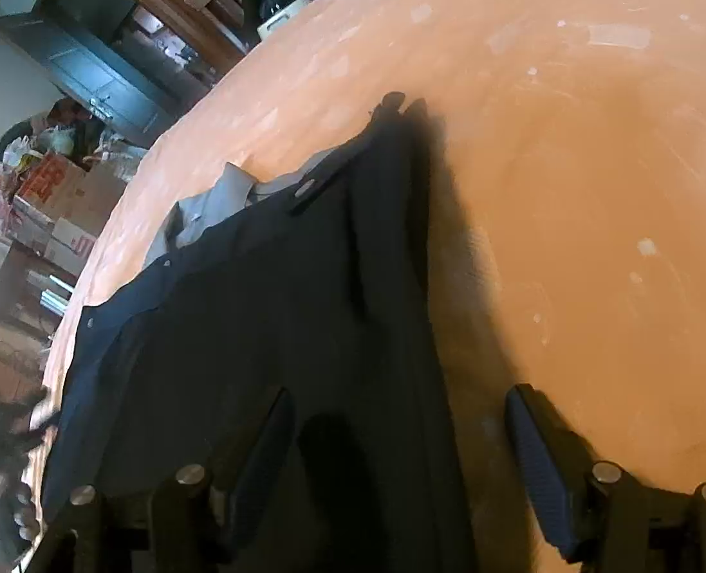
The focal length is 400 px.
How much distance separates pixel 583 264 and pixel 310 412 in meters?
0.11

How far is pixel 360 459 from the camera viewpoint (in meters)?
0.12

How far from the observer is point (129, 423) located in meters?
0.22

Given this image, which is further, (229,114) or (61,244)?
(61,244)

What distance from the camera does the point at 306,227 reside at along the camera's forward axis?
0.672ft

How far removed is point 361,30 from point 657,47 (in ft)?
1.20

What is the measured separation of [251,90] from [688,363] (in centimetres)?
69.2

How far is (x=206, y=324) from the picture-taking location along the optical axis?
0.22 m

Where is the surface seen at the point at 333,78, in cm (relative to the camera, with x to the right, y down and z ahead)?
(-2.5, -21.1, 36.4)

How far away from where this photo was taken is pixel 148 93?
2.43 meters

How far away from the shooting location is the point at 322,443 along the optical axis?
12.8 cm

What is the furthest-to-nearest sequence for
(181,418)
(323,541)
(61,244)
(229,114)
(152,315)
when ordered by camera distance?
1. (61,244)
2. (229,114)
3. (152,315)
4. (181,418)
5. (323,541)

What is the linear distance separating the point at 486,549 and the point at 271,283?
0.502 ft

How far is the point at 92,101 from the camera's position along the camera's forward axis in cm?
194.3

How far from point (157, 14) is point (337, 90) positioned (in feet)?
6.97

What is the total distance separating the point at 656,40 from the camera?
12.5cm

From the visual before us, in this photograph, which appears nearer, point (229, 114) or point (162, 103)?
point (229, 114)

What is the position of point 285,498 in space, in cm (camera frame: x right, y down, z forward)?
(-2.5, 7.3, 12.3)

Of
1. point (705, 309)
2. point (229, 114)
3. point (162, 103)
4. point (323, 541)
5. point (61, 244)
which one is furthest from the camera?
point (162, 103)

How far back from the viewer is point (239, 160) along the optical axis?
41.6cm

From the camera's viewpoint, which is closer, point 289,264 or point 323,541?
point 323,541

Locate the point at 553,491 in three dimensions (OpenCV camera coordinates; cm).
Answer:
(4.1, 4.3, 6.7)

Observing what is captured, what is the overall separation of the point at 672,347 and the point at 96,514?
147 mm
